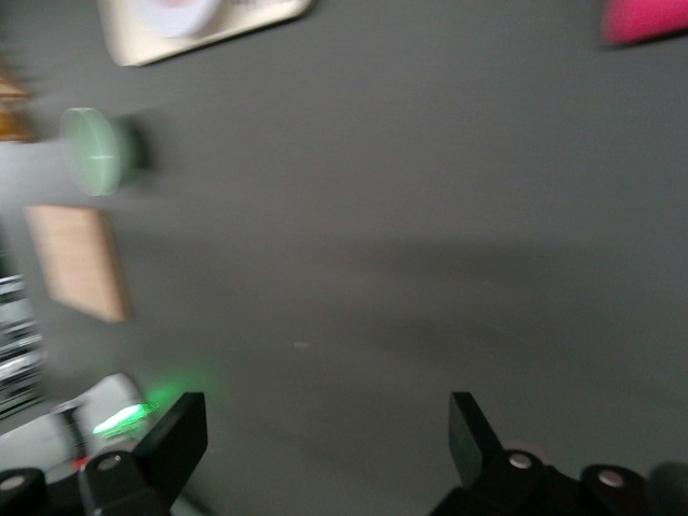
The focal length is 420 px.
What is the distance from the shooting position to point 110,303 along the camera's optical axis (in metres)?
0.852

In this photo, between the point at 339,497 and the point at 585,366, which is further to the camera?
the point at 339,497

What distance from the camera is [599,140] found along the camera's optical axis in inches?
11.35

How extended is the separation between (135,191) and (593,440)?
70.4cm

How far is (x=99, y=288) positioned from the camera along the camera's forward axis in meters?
0.865

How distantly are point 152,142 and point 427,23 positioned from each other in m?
0.456

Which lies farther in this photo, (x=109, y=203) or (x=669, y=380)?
(x=109, y=203)

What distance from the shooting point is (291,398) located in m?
0.578

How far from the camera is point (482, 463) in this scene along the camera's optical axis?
113 millimetres

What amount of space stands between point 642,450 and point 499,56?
327 millimetres

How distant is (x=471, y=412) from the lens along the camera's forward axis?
130 mm

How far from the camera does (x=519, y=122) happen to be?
315 mm

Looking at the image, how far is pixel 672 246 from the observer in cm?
28.0

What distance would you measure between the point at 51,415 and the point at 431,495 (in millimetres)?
819

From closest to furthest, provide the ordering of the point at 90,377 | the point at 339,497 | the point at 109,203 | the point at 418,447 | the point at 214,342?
the point at 418,447
the point at 339,497
the point at 214,342
the point at 109,203
the point at 90,377

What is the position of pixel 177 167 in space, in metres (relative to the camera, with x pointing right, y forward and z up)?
(-0.244, 0.596, 0.133)

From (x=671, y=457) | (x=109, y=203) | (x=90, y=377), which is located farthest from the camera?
(x=90, y=377)

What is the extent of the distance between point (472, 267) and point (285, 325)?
0.271 metres

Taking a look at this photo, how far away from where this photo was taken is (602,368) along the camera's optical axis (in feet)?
1.073

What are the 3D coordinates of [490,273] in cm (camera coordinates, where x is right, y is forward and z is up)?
(12.4, 36.1, -1.2)

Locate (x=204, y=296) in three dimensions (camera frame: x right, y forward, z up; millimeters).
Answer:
(-221, 641, -57)

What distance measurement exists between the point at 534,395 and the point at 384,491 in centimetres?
25.8

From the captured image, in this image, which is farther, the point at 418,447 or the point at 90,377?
the point at 90,377
